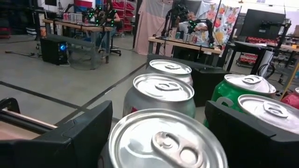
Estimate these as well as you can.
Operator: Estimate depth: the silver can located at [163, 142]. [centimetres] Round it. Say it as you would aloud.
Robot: seven centimetres
